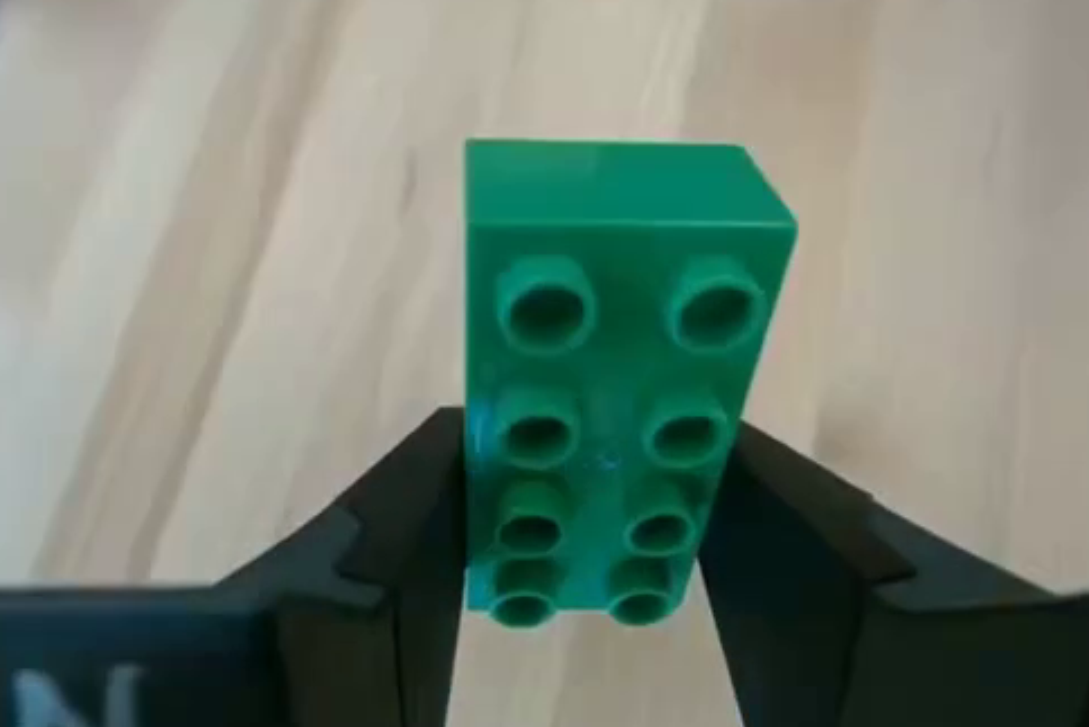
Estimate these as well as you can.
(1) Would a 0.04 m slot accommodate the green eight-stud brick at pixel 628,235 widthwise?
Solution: Yes
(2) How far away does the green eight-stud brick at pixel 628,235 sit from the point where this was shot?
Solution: 6.6 cm
